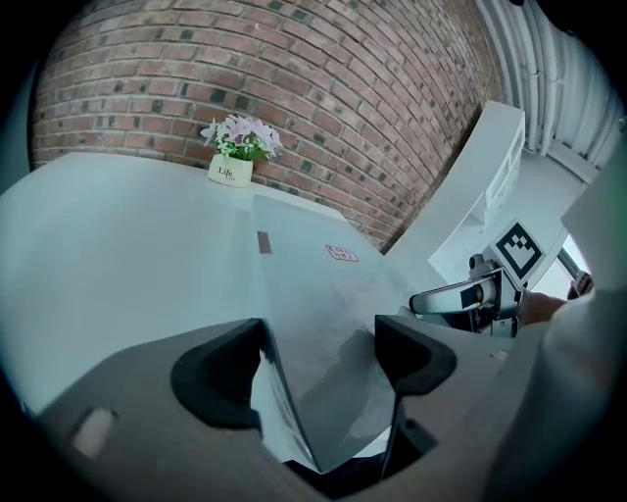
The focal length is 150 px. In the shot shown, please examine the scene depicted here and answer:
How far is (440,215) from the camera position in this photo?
702mm

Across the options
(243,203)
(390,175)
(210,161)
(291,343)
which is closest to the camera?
(291,343)

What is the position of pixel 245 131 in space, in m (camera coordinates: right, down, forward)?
(-0.159, -0.269, 0.270)

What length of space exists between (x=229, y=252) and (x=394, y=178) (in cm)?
78.2

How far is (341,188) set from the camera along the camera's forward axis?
61.2 centimetres

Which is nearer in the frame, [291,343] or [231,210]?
[291,343]

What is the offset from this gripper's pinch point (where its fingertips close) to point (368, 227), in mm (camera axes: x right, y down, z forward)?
(313, -176, 734)

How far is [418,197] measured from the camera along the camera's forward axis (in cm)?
80.7

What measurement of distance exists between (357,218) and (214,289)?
0.73 m

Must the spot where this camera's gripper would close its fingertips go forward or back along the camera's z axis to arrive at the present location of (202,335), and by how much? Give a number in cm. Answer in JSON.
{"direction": "back", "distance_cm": 6.2}

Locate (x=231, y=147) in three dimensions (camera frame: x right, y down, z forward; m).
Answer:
(-0.193, -0.235, 0.277)

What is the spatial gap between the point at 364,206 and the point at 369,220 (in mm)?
111

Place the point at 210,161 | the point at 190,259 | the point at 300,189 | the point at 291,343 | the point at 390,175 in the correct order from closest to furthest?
1. the point at 291,343
2. the point at 190,259
3. the point at 210,161
4. the point at 300,189
5. the point at 390,175

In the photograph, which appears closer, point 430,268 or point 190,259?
point 190,259

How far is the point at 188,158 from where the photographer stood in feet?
1.12

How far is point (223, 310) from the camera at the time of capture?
0.15 meters

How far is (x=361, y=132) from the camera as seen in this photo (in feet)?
1.52

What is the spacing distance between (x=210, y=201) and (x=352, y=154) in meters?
0.52

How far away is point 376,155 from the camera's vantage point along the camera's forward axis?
1.788 feet

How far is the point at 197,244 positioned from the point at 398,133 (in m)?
0.79

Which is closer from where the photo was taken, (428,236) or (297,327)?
(297,327)

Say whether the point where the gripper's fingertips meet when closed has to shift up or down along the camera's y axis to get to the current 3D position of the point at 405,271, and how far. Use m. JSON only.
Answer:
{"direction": "down", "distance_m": 0.090}

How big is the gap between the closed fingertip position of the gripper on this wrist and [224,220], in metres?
0.26

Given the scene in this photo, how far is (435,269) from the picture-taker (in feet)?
2.28

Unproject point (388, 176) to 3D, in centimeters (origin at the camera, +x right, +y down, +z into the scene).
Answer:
(36.0, -35.1, 64.1)

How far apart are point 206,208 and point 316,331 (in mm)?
312

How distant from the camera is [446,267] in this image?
649 millimetres
